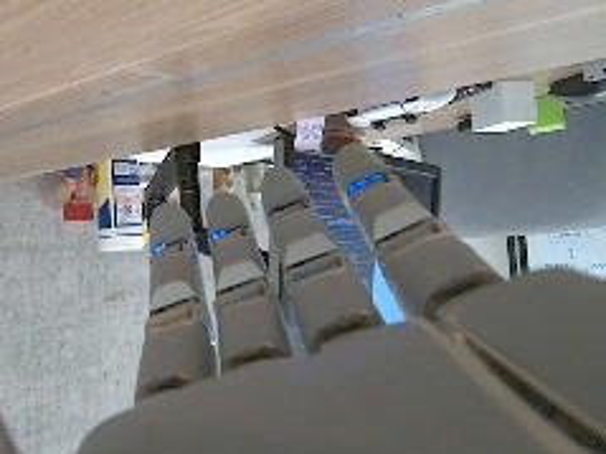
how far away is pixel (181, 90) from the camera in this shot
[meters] 0.548 meters
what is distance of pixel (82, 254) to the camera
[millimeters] 1372 millimeters
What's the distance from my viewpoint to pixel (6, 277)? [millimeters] 1129 millimeters
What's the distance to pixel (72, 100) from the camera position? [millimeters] 525 millimeters
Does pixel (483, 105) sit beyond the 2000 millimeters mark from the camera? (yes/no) no
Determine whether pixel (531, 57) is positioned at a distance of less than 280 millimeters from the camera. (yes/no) no
